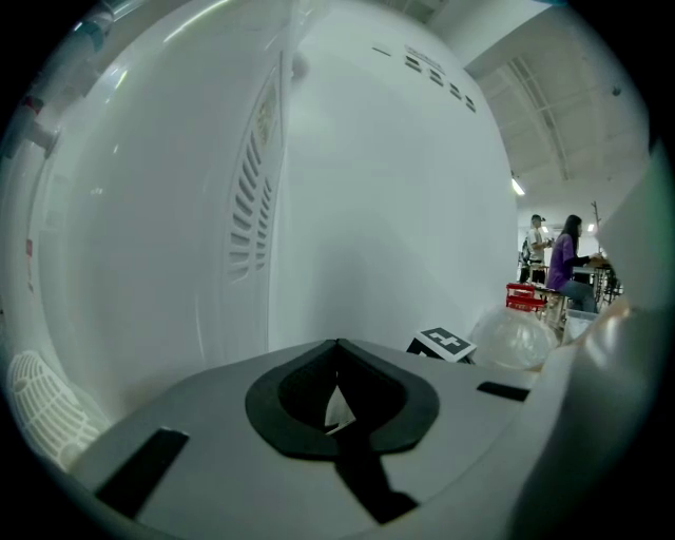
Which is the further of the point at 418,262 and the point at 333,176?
the point at 418,262

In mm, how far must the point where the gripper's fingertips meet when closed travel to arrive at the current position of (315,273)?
202

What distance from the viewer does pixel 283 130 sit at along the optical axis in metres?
0.22

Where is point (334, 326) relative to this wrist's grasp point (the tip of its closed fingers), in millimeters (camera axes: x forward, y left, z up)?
(208, 12, -70)

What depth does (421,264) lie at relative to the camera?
0.37m

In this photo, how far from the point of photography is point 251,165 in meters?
0.12

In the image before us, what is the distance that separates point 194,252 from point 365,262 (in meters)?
0.29

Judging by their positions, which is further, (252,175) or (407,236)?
(407,236)

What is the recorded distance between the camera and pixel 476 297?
458mm

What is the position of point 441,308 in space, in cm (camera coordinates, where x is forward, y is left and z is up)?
(40.2, -30.0, -11.9)

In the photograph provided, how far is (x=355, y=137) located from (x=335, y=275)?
321 mm

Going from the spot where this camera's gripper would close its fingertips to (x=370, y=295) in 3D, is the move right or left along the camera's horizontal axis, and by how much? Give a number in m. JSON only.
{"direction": "right", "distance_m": 0.065}

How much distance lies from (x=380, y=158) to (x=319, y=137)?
14.8cm

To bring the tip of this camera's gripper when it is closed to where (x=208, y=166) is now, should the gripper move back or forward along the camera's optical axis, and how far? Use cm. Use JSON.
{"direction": "back", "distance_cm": 4.9}

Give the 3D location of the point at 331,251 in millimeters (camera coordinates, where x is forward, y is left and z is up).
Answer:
(308, 10, 30)

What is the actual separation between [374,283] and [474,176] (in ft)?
1.92

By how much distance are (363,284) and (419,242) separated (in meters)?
0.18

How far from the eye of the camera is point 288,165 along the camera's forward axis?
0.904ft

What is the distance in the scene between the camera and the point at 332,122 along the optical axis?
291 millimetres

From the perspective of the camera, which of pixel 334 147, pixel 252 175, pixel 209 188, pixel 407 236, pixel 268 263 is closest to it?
pixel 209 188

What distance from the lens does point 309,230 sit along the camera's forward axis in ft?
0.97

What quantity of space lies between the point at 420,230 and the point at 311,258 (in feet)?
0.90

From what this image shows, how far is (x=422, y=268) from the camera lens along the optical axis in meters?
0.37

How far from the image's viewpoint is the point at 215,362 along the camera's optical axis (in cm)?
8.3

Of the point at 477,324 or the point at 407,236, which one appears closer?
the point at 407,236

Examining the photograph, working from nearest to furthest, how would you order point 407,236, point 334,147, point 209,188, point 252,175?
point 209,188
point 252,175
point 334,147
point 407,236

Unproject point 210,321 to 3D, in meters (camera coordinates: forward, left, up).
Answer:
(0.079, 0.077, -0.033)
